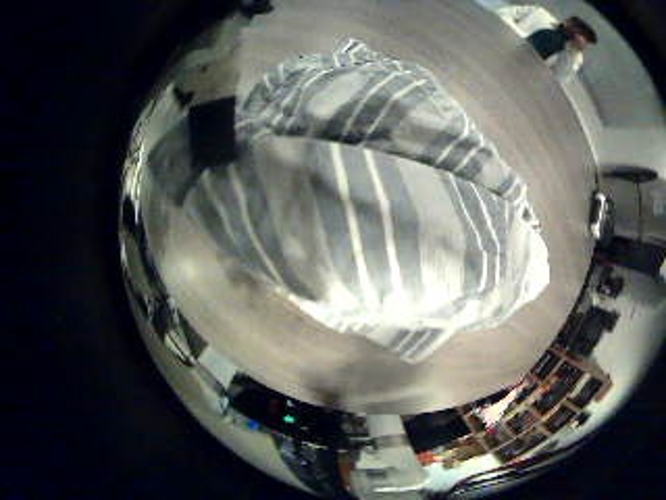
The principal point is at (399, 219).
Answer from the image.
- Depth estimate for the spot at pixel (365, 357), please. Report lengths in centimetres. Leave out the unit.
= 16
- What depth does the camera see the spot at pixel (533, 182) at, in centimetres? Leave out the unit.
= 20
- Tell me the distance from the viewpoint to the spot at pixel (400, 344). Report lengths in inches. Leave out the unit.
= 5
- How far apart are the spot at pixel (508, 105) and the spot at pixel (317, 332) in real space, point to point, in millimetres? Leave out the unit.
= 423
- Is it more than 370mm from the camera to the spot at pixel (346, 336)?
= no
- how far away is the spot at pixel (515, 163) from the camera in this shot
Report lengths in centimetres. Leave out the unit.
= 19
